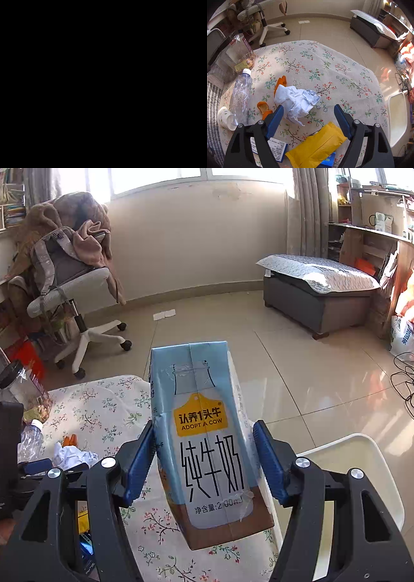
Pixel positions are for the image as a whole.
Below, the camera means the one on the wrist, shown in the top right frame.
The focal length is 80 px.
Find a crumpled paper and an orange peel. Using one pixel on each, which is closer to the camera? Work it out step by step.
Crumpled paper: pixel (296, 100), depth ~ 13.1 cm
Orange peel: pixel (264, 108), depth ~ 17.1 cm
Comparison: 13.1 < 17.1
Closer: crumpled paper
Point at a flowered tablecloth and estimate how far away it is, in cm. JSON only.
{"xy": [336, 64], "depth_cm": 25.4}
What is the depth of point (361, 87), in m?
0.196
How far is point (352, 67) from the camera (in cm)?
24.5
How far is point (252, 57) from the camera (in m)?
0.239
